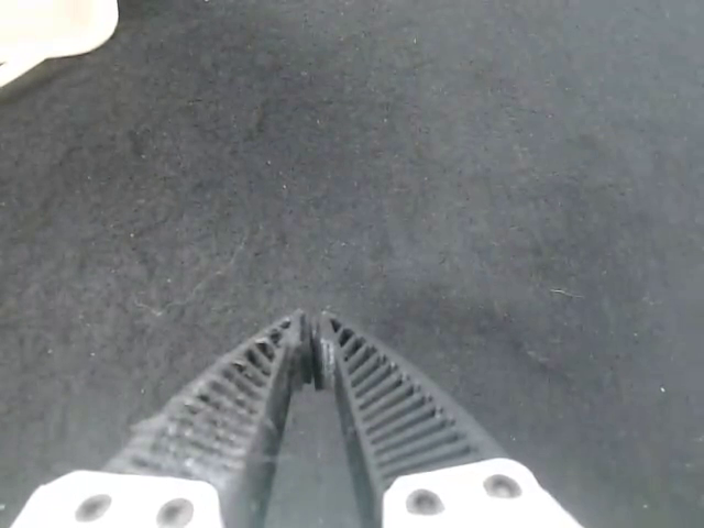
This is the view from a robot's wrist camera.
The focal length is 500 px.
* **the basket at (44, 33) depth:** 195 millimetres.
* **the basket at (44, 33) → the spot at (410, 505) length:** 214 millimetres.
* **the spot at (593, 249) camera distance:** 191 millimetres.
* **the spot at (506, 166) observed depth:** 200 millimetres.
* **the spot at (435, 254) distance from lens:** 186 millimetres.
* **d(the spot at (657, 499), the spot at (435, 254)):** 109 millimetres.
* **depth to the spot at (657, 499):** 164 millimetres.
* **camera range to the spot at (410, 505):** 75 millimetres.
